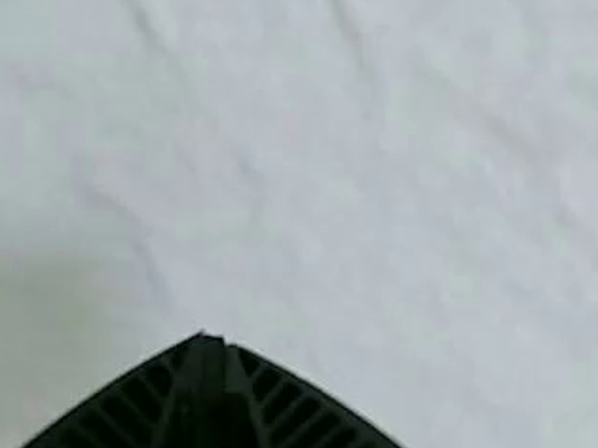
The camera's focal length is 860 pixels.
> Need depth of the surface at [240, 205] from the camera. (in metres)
0.174 m.
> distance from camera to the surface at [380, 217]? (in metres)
0.172 m.
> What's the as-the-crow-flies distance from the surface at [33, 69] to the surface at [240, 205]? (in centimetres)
5.2 cm.
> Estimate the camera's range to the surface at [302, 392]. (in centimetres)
11.8 cm.
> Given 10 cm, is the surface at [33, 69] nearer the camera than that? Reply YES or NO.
NO.
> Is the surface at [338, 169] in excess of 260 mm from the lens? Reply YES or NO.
NO.
